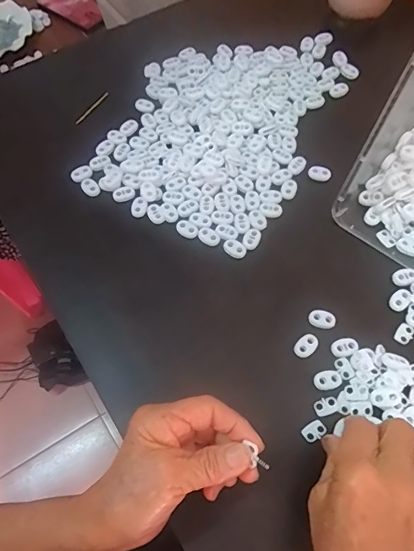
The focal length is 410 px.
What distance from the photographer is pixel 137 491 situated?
0.756 feet

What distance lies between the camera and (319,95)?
49.6cm

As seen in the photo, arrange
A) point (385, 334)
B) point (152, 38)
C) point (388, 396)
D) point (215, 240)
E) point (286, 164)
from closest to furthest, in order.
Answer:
1. point (388, 396)
2. point (385, 334)
3. point (215, 240)
4. point (286, 164)
5. point (152, 38)

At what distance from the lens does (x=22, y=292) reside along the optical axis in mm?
1111

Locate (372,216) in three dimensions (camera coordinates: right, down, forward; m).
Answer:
(0.158, -0.055, 0.405)

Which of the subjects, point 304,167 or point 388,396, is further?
point 304,167

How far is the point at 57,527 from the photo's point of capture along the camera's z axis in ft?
0.790

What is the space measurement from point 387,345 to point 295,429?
0.108m

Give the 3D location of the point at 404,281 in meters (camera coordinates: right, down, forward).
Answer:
(0.178, 0.007, 0.378)

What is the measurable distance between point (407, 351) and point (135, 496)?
255 millimetres

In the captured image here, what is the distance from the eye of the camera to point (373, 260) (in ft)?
1.277

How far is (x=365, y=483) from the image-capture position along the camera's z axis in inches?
8.96

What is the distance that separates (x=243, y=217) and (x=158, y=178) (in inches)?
3.78

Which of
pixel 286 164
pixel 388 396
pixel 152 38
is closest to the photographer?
pixel 388 396

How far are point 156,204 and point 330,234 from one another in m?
0.173

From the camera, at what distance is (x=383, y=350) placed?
34.4 cm

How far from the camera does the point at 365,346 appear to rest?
0.347m

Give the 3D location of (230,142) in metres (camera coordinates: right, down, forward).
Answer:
(0.024, -0.139, 0.446)

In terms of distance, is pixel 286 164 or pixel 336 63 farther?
pixel 336 63

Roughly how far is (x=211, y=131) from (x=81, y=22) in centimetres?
68.1

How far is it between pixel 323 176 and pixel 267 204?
7.1 centimetres

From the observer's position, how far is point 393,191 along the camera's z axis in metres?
0.397

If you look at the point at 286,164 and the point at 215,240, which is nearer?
the point at 215,240
